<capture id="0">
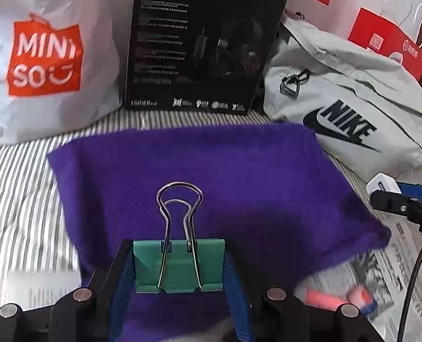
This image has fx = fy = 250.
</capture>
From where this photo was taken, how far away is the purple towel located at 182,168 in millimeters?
Close to 296 mm.

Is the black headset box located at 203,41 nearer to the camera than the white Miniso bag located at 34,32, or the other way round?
The white Miniso bag is the nearer one.

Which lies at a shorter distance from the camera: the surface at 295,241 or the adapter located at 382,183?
the adapter located at 382,183

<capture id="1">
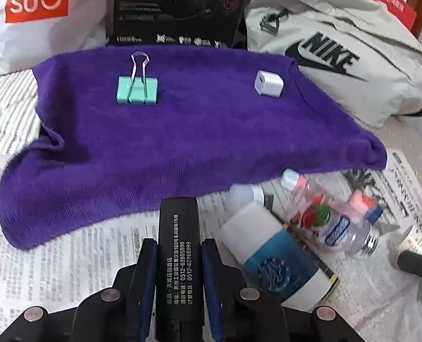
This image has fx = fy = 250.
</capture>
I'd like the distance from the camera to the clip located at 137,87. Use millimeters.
The camera is 244 mm from the clip located at 137,87.

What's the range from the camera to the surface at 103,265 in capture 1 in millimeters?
It's 137 mm away.

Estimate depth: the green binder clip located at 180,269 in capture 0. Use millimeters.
Depth: 106 mm.

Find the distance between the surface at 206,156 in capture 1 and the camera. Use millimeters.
169 mm from the camera.

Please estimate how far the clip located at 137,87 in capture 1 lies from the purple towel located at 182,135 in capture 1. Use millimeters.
roughly 75 mm

